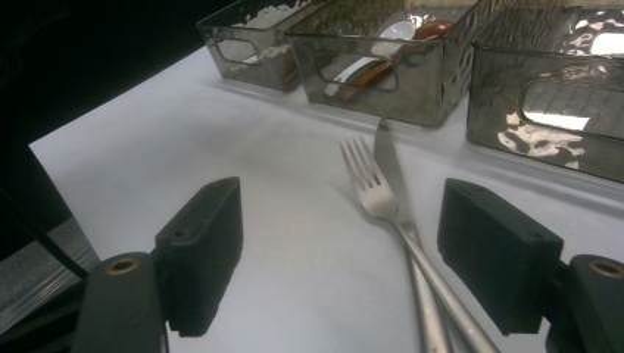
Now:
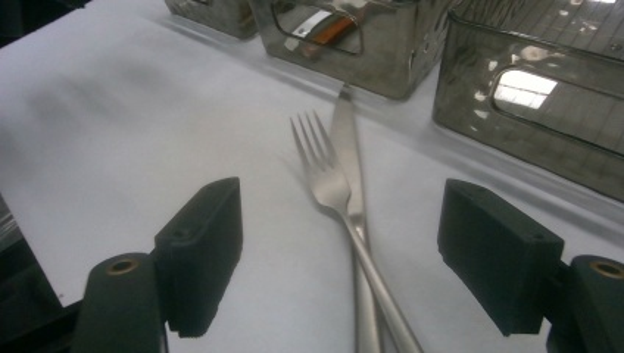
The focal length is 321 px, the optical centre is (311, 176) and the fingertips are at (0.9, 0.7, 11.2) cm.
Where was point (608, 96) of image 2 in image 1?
out of view
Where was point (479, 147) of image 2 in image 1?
[515, 160]
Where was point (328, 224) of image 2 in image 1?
[380, 233]
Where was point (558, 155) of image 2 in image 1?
[595, 157]
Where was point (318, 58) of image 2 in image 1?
[357, 98]
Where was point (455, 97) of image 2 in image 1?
[487, 117]
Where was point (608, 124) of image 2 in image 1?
out of view
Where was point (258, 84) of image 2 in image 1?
[302, 125]
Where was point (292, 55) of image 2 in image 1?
[332, 99]
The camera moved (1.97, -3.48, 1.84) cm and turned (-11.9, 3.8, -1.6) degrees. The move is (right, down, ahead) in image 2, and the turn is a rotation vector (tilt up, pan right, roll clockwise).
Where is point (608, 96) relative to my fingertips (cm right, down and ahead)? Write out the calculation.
In image 1: out of view, so can't triangulate
Depth by eye ≈ 13.9 cm
Right of the camera = (x - centre x) · depth / focal length = (608 - 311) · 13.9 / 321 = 12.9 cm
Down from the camera = (y - centre y) · depth / focal length = (96 - 176) · 13.9 / 321 = -3.5 cm
From the fingertips = (right, down, depth) - fingertips = (12.9, -3.5, 13.9) - (0.9, 0.7, 11.2) = (12.0, -4.2, 2.7) cm
Would closing now pinch that exact spot? no
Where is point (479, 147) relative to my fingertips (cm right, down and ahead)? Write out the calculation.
In image 1: (515, 160)
Lens distortion: small
Without the rotation = (515, 160) rotated by (11.9, -3.8, 1.6) degrees = (493, 99)
Disparity in y = 99 - 147 = -48 px
Pixels from centre = 99 - 176 = -77 px
Depth = (focal length · move down - pixels from centre · move ahead) / disparity = (321 · (-3.48) - (-77) · 1.84) / (-48) = (-1117.08 - (-141.68)) / (-48) = -975.4 / (-48) = 20.3 cm
Right of the camera = (x - centre x) · depth / focal length = (479 - 311) · 20.3 / 321 = 10.6 cm
Down from the camera = (y - centre y) · depth / focal length = (147 - 176) · 20.3 / 321 = -1.8 cm
From the fingertips = (right, down, depth) - fingertips = (10.6, -1.8, 20.3) - (0.9, 0.7, 11.2) = (9.7, -2.5, 9.1) cm
Would closing now pinch that exact spot? no
